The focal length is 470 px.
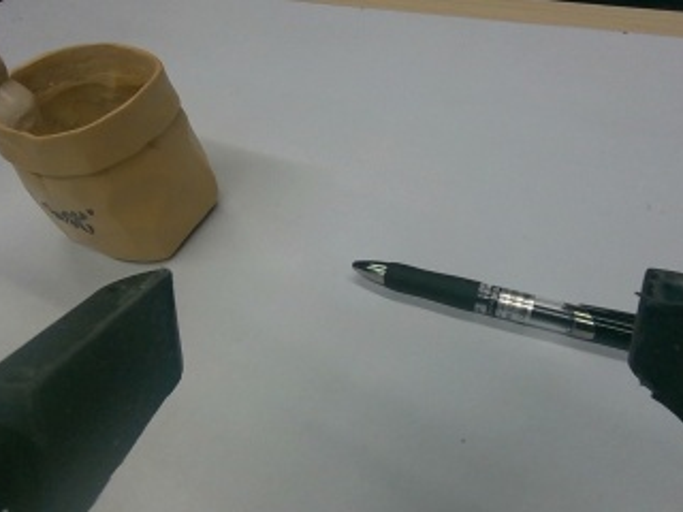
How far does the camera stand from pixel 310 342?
0.612 feet

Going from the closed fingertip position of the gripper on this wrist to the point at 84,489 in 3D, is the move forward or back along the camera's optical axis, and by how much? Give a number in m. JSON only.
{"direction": "back", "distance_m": 0.048}

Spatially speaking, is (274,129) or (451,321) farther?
(274,129)

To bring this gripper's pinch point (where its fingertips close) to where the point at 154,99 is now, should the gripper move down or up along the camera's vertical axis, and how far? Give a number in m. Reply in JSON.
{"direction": "up", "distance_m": 0.068}

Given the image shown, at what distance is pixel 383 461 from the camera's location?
15.3cm

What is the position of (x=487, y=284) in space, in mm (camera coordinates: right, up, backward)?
(58, -11, -180)

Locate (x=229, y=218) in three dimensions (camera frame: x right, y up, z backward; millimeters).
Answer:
(-57, 19, -240)

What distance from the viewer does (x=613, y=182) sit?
21.7 centimetres

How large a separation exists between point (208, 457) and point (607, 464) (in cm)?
13.2

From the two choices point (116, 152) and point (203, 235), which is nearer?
point (116, 152)

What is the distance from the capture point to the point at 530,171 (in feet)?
0.76

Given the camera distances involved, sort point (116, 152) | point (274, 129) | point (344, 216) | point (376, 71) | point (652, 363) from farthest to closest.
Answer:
point (376, 71), point (274, 129), point (344, 216), point (116, 152), point (652, 363)

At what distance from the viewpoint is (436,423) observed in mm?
158

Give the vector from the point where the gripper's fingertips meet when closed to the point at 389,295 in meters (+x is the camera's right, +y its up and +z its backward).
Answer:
(0.007, -0.010, -0.083)

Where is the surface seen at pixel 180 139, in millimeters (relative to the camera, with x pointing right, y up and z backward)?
(-70, 51, -206)

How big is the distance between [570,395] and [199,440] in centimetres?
13.2

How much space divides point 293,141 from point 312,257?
9.2 cm

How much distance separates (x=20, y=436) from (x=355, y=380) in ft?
0.42

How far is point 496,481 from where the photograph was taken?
0.473 ft

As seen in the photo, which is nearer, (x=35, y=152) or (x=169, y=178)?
(x=35, y=152)

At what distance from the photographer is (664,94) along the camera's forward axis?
10.04 inches

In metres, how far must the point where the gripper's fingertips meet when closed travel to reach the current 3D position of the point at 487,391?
0.08

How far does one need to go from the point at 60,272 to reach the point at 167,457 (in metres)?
0.12

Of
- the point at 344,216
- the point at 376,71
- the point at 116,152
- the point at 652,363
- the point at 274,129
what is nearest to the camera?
the point at 652,363

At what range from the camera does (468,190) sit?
228mm

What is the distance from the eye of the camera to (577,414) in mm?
153

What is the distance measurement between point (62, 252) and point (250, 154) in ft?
0.36
